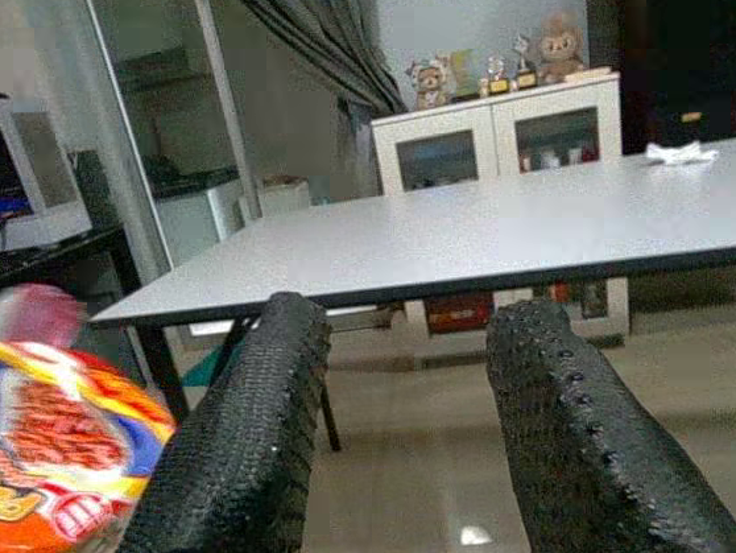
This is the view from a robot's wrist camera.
| depth gap the spot at pixel (32,199) vs the spot at pixel (521,404) | 133 centimeters |
| depth gap the spot at pixel (108,465) vs the spot at pixel (513,458) | 11 centimeters |
| camera range to the spot at pixel (533,524) | 8 centimeters |
| the spot at pixel (522,500) observed depth | 8 centimeters |
| the spot at pixel (559,355) depth estimate | 8 centimeters |
| the spot at pixel (521,404) / the spot at pixel (32,199) distance | 164 centimeters |
